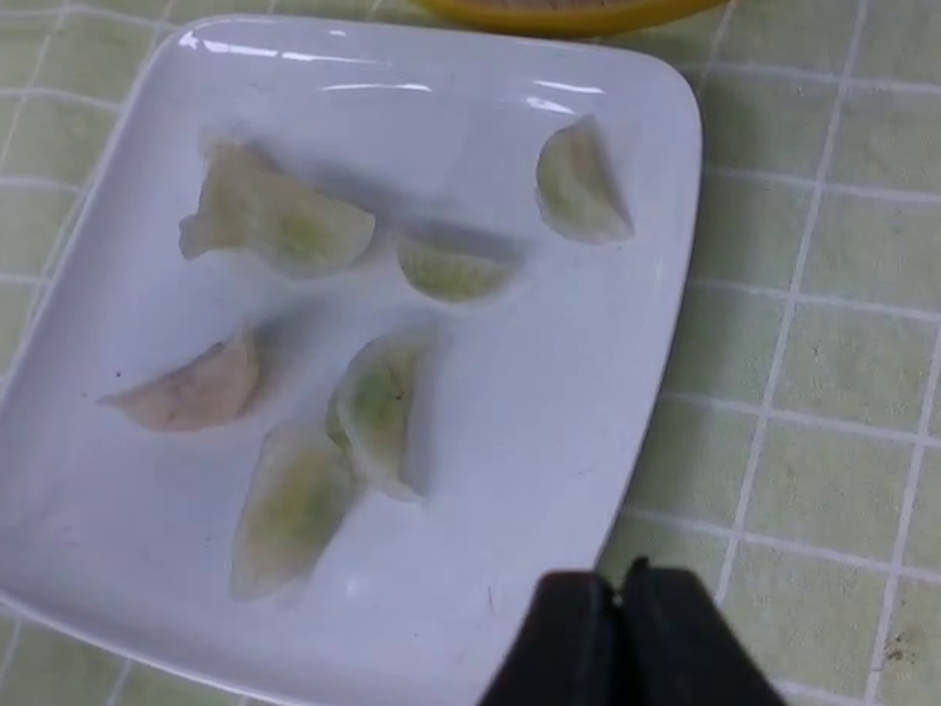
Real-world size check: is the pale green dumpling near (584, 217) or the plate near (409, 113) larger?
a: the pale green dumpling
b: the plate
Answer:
b
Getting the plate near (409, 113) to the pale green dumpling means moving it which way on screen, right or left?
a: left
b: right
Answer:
b
